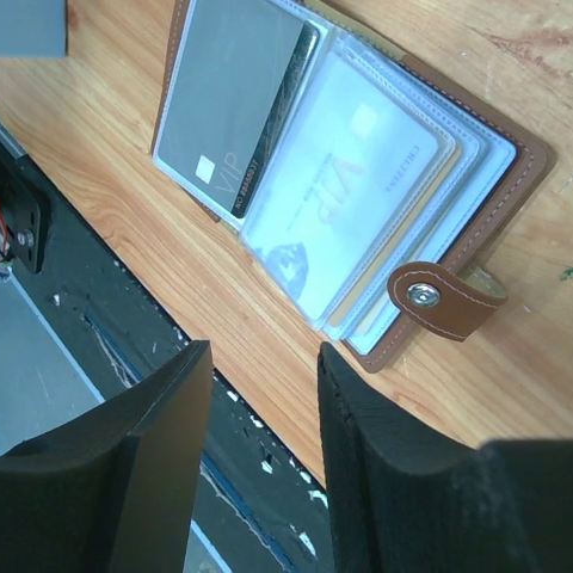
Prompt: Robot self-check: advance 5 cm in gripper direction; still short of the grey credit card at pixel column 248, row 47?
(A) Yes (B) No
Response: (A) Yes

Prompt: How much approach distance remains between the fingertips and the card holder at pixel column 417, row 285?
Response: 1.7 cm.

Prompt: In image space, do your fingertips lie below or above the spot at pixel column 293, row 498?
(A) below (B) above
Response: (B) above

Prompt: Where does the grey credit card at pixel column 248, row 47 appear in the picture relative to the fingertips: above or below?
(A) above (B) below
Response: (A) above

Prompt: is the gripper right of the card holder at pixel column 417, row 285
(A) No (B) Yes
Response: (A) No

